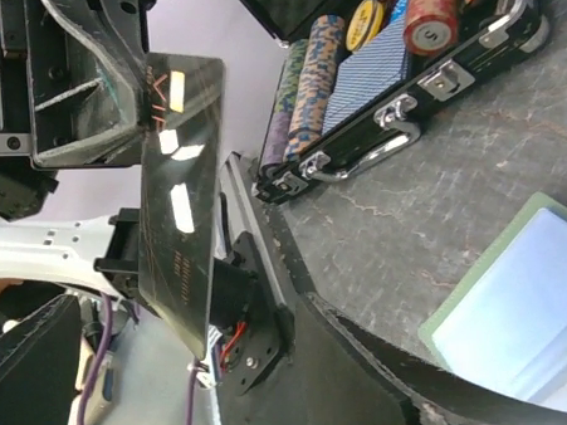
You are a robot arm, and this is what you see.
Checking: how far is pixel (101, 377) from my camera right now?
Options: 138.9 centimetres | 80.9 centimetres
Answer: 80.9 centimetres
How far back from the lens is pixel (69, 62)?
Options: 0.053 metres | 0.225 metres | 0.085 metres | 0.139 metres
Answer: 0.225 metres
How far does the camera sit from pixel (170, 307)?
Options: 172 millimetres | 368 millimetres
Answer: 172 millimetres
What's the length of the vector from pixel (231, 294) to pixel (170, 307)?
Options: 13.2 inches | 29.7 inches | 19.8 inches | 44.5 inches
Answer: 13.2 inches
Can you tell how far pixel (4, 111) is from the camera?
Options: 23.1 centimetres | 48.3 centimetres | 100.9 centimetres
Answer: 23.1 centimetres
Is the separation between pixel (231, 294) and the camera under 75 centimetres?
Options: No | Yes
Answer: Yes
